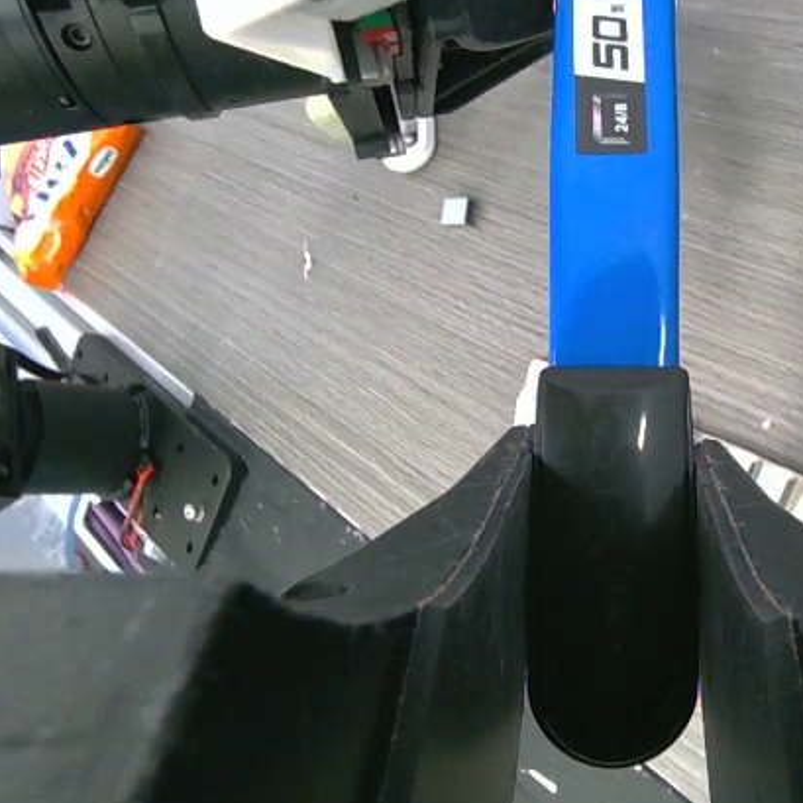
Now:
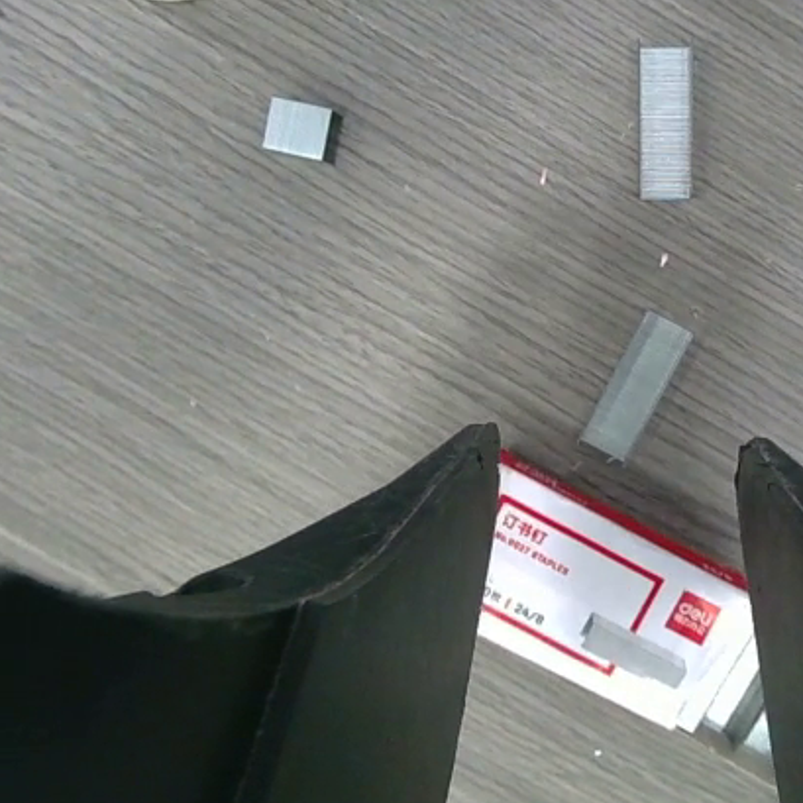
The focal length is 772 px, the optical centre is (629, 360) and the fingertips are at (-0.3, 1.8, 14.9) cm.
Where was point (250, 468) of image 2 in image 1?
[440, 394]
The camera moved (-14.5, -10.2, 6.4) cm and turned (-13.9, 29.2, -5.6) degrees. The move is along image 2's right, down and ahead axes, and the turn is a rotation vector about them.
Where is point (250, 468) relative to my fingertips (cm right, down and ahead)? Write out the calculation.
Match in image 1: (440, 394)
Lens distortion: small
Corrected for the turn = (440, 394) rotated by (13.9, -29.2, 5.6) degrees = (-98, 129)
Disparity in x = -98 - 250 = -348 px
Pixels from centre = -98 - 629 = -727 px
Depth = (focal length × move right - pixels from centre × move ahead) / disparity = (772 × (-14.5) - (-727) × 6.4) / (-348) = (-11194 - (-4652.8)) / (-348) = -6541.2 / (-348) = 18.8 cm
Right of the camera = (x - centre x) × depth / focal length = (250 - 629) × 18.8 / 772 = -9.2 cm
Down from the camera = (y - centre y) × depth / focal length = (468 - 360) × 18.8 / 772 = 2.6 cm
Offset = (right, down, depth) - fingertips = (-9.2, 2.6, 18.8) - (-0.3, 1.8, 14.9) = (-8.9, 0.8, 3.9) cm
Would closing now pinch that exact spot? no
